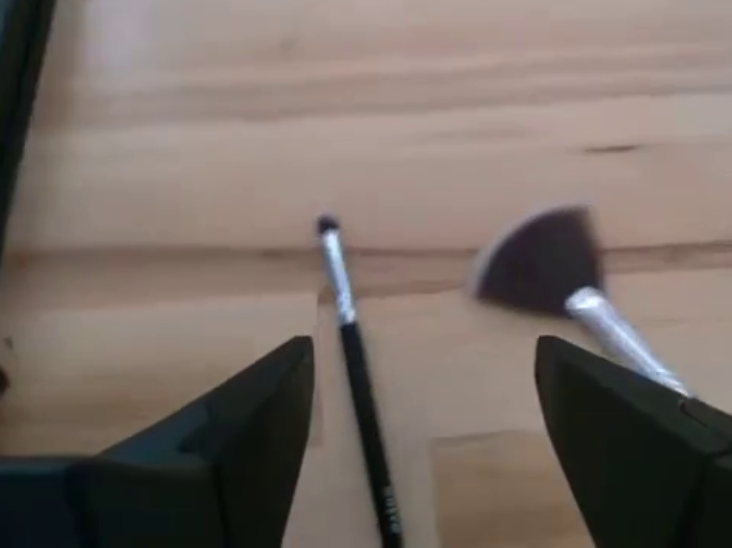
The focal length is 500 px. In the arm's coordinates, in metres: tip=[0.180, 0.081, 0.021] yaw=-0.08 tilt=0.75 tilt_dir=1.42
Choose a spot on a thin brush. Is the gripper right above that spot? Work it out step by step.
Thin brush: at (354, 377)
Spot straight below the gripper: (411, 390)
Offset right in the image ≈ -0.016 m
Offset up in the image ≈ 0.004 m
Image right, in the arm's axes = (cos(yaw), sin(yaw)) = (cos(-0.08), sin(-0.08)) = (0.997, -0.080)
Image up, in the arm's axes = (-sin(yaw), cos(yaw)) = (0.080, 0.997)
Move = offset right × image right + offset up × image up = -0.016 × (0.997, -0.080) + 0.004 × (0.080, 0.997) = (-0.016, 0.005) m
Target = tip + move = (0.180, 0.081) + (-0.016, 0.005) = (0.164, 0.086) m
Distance to move = √((-0.016)² + 0.005²) = 0.017 m
Lined up (within 0.02 m)? 0.017 < 0.02, so yes
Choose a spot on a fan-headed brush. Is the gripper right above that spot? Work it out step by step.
Fan-headed brush: at (562, 286)
Spot straight below the gripper: (411, 390)
Offset right in the image ≈ 0.048 m
Offset up in the image ≈ 0.032 m
Image right, in the arm's axes = (cos(yaw), sin(yaw)) = (cos(-0.08), sin(-0.08)) = (0.997, -0.080)
Image up, in the arm's axes = (-sin(yaw), cos(yaw)) = (0.080, 0.997)
Move = offset right × image right + offset up × image up = 0.048 × (0.997, -0.080) + 0.032 × (0.080, 0.997) = (0.050, 0.028) m
Target = tip + move = (0.180, 0.081) + (0.050, 0.028) = (0.230, 0.109) m
Distance to move = √(0.050² + 0.028²) = 0.057 m
Lined up (within 0.02 m)? 0.057 ≥ 0.02, so no
